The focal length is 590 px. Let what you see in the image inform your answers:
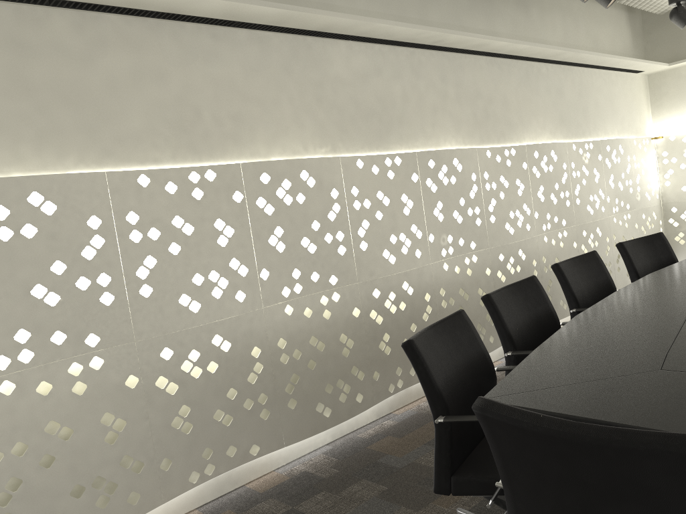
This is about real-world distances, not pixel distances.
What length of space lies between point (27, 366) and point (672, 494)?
1.95 meters

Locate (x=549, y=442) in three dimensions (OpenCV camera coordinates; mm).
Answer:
(343, 308, 985)

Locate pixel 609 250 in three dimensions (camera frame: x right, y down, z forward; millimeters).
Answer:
(2248, -54, 5015)

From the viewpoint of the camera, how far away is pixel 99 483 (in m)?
2.22

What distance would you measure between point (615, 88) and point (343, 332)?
391 cm

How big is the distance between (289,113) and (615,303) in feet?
5.52

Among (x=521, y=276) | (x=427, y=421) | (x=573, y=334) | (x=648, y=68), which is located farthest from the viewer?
(x=648, y=68)

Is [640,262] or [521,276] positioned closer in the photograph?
[640,262]

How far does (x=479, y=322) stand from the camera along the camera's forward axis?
374 cm

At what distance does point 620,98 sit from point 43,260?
511 cm

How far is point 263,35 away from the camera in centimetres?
280

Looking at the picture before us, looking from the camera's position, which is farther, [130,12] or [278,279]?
[278,279]

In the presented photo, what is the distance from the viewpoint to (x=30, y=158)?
2103 millimetres

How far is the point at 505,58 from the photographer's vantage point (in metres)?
4.15

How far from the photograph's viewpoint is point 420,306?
337cm

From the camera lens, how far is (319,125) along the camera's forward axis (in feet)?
9.86

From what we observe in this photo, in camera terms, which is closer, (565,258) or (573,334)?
(573,334)

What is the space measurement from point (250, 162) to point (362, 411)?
1371 millimetres

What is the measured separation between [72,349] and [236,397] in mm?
721

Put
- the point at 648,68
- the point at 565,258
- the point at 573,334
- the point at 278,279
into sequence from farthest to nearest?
the point at 648,68 > the point at 565,258 > the point at 278,279 > the point at 573,334

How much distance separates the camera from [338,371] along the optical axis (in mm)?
2943

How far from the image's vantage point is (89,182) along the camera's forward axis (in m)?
2.17

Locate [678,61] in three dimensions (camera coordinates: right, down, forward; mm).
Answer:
(3071, -1795, 5441)
